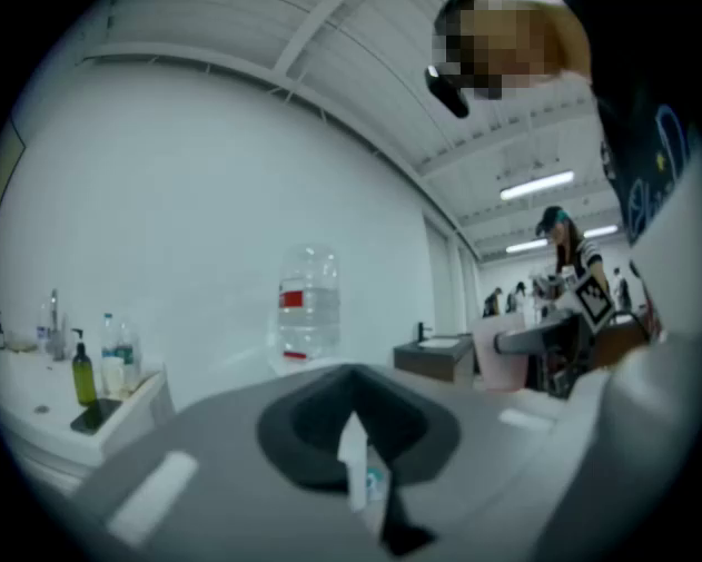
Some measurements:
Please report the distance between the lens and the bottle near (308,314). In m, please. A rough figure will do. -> ~0.54 m
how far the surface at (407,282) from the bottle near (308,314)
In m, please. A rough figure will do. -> ~1.21 m
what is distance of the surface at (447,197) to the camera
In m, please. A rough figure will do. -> ~2.48 m
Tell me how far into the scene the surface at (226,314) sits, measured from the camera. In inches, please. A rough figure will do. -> ~23 in
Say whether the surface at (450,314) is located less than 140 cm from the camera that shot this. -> no
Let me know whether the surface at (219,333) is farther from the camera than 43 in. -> no
